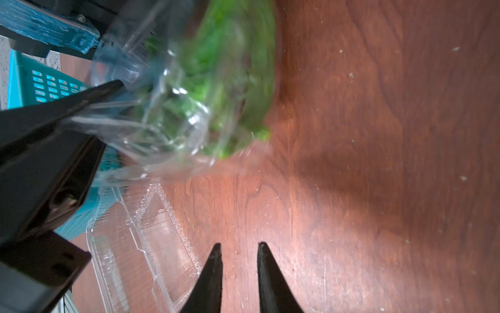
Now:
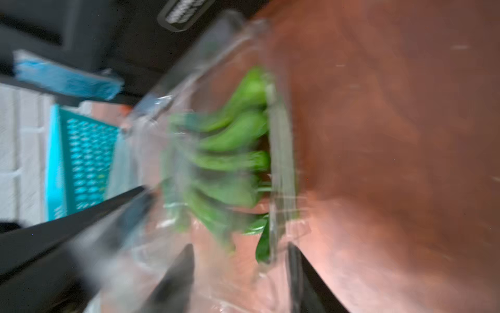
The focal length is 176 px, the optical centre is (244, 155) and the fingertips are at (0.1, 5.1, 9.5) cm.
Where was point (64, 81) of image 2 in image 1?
[28, 21]
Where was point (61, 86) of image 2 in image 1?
[23, 26]
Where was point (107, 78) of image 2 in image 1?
[81, 26]
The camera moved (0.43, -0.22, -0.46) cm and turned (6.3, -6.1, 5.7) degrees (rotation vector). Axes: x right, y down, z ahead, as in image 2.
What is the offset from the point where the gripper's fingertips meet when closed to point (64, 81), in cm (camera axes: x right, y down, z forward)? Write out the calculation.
In image 1: (28, 21)
Lens distortion: small
With the camera's turn undone = (28, 21) rotated by (-6.3, 6.1, -5.7) degrees = (72, 79)
Parallax in x = 72 - 64 = 8 px, too small to triangulate
Depth ≈ 16.0 cm
Right of the camera ≈ -16.4 cm
Down from the camera ≈ -6.2 cm
From the fingertips = (right, down, depth) - fingertips = (-16.4, -6.2, 16.0) - (0.1, 5.1, 9.5) = (-16.5, -11.3, 6.5) cm
Between the fingers? no
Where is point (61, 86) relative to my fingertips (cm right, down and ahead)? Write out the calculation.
In image 1: (23, 26)
Lens distortion: small
With the camera's turn undone = (23, 26) rotated by (-6.3, 6.1, -5.7) degrees = (68, 83)
Parallax in x = 68 - 61 = 7 px, too small to triangulate
Depth ≈ 16.5 cm
Right of the camera ≈ -17.3 cm
Down from the camera ≈ -6.0 cm
From the fingertips = (right, down, depth) - fingertips = (-17.3, -6.0, 16.5) - (0.1, 5.1, 9.5) = (-17.4, -11.1, 7.0) cm
Between the fingers? no
